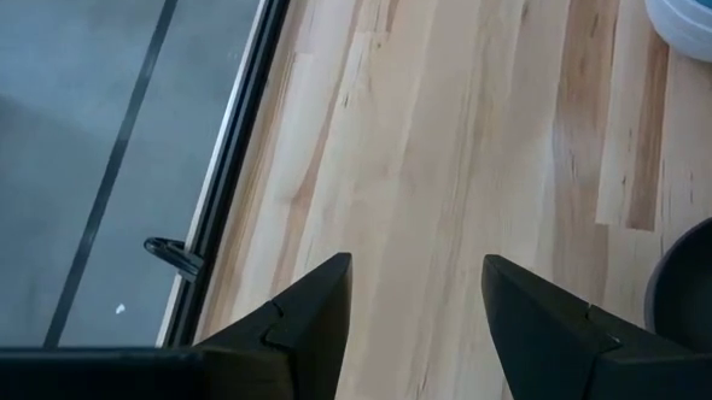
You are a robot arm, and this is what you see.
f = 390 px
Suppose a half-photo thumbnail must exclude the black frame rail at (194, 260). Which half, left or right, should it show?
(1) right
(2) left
(1) right
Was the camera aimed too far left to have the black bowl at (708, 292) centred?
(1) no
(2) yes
(2) yes
